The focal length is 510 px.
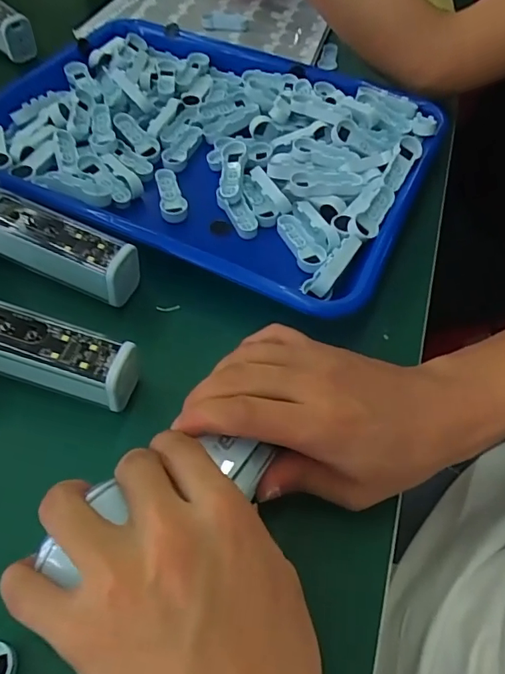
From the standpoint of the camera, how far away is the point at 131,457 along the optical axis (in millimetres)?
204

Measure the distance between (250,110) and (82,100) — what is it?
0.134m

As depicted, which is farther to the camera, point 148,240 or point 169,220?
point 169,220

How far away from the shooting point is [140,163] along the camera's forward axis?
1.253 feet

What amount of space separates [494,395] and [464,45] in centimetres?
33.9

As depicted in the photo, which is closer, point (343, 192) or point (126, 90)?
point (343, 192)

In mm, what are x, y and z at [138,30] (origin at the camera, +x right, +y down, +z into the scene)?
(-102, -274, 452)

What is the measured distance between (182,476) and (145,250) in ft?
0.556

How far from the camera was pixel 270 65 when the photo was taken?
439mm

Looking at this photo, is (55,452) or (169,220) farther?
(169,220)

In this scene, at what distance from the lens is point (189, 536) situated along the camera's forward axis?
0.539 feet

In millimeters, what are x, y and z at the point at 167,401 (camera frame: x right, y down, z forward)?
(-50, 38, 298)

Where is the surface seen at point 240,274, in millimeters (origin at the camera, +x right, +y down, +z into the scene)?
(-7, -38, 307)

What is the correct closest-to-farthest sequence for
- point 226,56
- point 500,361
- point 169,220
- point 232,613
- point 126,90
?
point 232,613
point 500,361
point 169,220
point 126,90
point 226,56

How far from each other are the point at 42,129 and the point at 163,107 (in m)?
0.094

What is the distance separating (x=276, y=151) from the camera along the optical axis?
0.391 metres

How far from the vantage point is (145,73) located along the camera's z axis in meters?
0.427

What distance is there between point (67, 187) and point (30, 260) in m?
0.064

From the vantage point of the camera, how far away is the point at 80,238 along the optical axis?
305 mm

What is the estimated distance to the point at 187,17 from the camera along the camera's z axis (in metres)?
0.493

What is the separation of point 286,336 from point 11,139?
271 millimetres

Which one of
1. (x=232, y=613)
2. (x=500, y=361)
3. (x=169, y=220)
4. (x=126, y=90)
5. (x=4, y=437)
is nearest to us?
(x=232, y=613)

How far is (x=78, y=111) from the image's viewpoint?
391 mm
